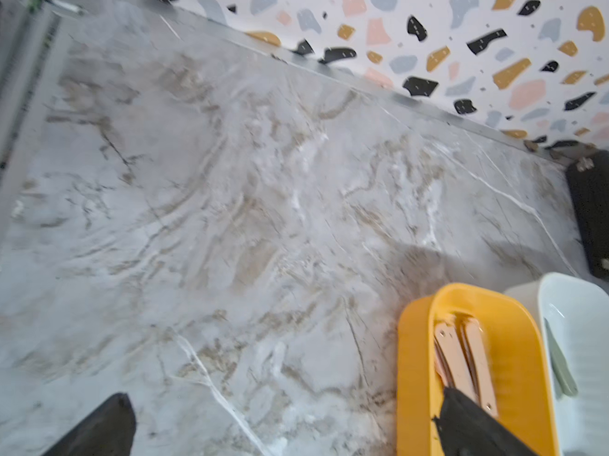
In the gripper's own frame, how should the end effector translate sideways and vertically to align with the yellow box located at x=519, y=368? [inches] Right 10.3in; down 7.7in.
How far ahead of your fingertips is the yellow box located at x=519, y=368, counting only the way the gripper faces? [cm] About 18.2cm.
